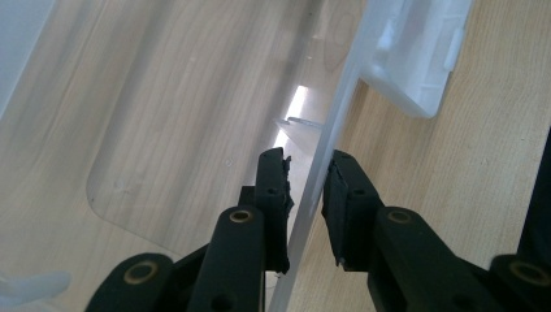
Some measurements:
**Quick one: depth of the surface at (209, 100) (cm)?**
21.2 centimetres

**Can you tell if the surface at (225, 182) is closer to the camera than the surface at (24, 202)? True or false?**
true

**Quick check: how far is the surface at (24, 202) from the surface at (209, 100) (cm)?**
18.5 centimetres

**Measure how far the surface at (372, 273) and the surface at (419, 199) are from each other. (Unit: cm)**
11.7 centimetres

